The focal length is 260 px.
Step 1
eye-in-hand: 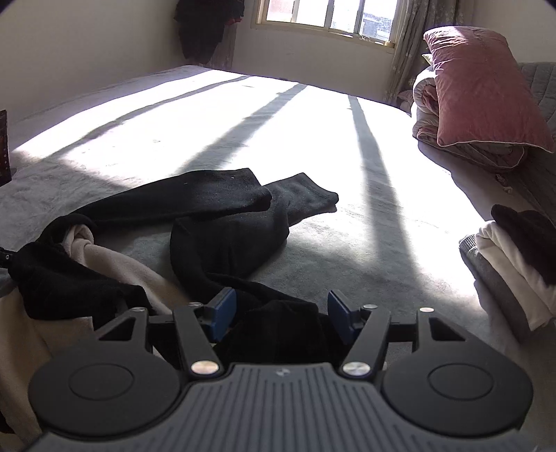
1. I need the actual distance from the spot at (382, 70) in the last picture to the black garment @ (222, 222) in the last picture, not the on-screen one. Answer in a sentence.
The distance from the spot at (382, 70) in the last picture to the black garment @ (222, 222) in the last picture is 248.7 cm.
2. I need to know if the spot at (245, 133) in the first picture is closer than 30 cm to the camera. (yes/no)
No.
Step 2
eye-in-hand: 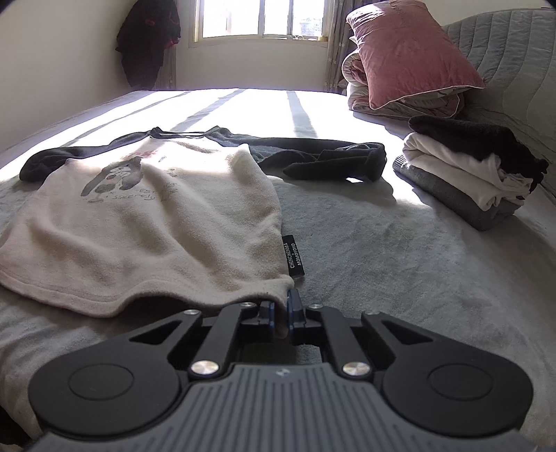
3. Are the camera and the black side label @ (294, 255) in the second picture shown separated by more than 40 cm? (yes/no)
No.
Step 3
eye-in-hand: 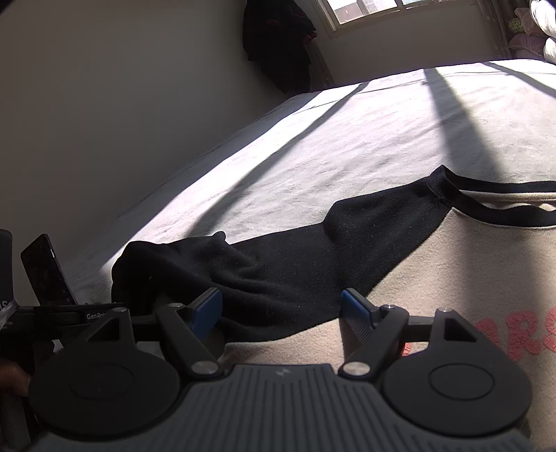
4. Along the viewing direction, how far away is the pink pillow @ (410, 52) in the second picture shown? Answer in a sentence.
Measured from the camera, the pink pillow @ (410, 52) in the second picture shown is 61.0 cm away.
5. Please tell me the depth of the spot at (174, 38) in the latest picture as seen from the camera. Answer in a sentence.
The camera sees the spot at (174, 38) in the latest picture at a depth of 142.0 cm.
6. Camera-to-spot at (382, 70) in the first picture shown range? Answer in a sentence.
From where the picture was taken, the spot at (382, 70) in the first picture shown is about 197.2 cm away.
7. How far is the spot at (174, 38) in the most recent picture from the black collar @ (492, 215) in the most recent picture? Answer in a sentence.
distance from the spot at (174, 38) in the most recent picture to the black collar @ (492, 215) in the most recent picture is roughly 214.9 cm
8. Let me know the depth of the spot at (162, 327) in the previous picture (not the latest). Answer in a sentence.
The camera sees the spot at (162, 327) in the previous picture (not the latest) at a depth of 7.4 cm.
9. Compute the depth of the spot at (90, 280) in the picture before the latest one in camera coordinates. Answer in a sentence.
From the lens, the spot at (90, 280) in the picture before the latest one is about 15.8 cm away.
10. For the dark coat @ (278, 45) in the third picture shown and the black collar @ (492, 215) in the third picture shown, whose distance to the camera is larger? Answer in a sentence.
For the dark coat @ (278, 45) in the third picture shown versus the black collar @ (492, 215) in the third picture shown, the deeper object is the dark coat.
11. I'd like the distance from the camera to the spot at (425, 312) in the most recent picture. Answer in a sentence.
The estimated depth of the spot at (425, 312) in the most recent picture from the camera is 11.9 cm.
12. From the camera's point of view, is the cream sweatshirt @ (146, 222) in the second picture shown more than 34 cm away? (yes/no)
No.
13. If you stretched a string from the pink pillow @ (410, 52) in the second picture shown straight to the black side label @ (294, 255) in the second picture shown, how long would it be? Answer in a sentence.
In the real scene, the pink pillow @ (410, 52) in the second picture shown and the black side label @ (294, 255) in the second picture shown are separated by 83.3 cm, point to point.
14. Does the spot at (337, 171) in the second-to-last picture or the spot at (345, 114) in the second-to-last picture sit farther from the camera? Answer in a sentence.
Of the spot at (337, 171) in the second-to-last picture and the spot at (345, 114) in the second-to-last picture, the camera is farther from the spot at (345, 114) in the second-to-last picture.
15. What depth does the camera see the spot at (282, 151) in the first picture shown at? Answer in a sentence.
The spot at (282, 151) in the first picture shown is at a depth of 48.8 cm.
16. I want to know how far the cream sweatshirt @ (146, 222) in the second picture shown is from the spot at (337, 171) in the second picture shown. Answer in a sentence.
The distance from the cream sweatshirt @ (146, 222) in the second picture shown to the spot at (337, 171) in the second picture shown is 23.1 cm.
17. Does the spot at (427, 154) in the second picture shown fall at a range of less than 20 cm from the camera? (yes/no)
No.
